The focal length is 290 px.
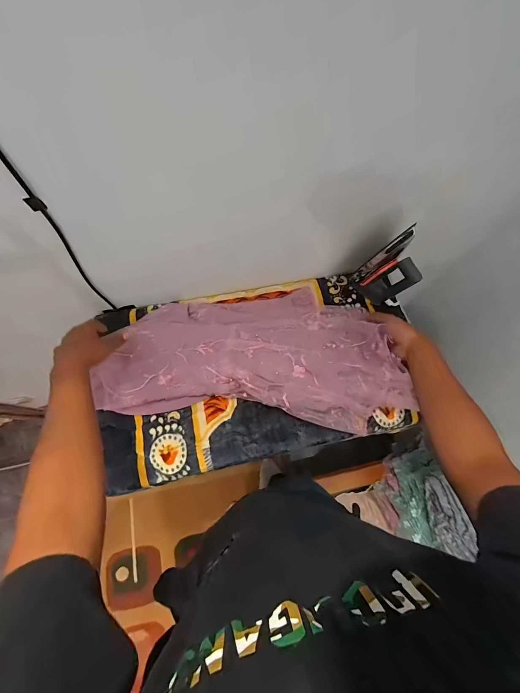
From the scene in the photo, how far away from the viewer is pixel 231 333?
0.66 m

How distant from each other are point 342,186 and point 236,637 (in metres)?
0.84

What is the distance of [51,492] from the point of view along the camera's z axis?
31.0 centimetres

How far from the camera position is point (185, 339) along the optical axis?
661 mm

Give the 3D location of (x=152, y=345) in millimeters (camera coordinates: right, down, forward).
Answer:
(-243, -3, 650)

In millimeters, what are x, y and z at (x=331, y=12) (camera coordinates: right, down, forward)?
(160, -747, 642)

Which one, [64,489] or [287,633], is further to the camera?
[64,489]

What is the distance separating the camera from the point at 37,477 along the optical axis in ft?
1.05

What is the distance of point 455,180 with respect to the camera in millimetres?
496

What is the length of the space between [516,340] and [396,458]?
70.2 centimetres

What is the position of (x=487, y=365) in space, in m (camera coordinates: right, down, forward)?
(0.426, 0.036, 0.540)

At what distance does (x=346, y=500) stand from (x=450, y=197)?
93.6 centimetres

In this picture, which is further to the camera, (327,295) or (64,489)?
(327,295)

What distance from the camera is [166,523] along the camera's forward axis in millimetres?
1434

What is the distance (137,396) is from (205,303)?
0.27 m

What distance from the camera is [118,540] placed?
4.374 ft

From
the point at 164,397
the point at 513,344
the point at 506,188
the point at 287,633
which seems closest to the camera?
the point at 287,633

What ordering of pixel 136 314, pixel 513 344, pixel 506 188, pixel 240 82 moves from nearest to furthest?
1. pixel 506 188
2. pixel 513 344
3. pixel 136 314
4. pixel 240 82

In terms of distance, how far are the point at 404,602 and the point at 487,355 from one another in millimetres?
466

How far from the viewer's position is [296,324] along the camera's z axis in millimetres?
679

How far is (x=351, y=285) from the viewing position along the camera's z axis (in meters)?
0.77

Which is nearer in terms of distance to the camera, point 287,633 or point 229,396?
point 287,633

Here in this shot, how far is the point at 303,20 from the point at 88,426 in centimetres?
99.2
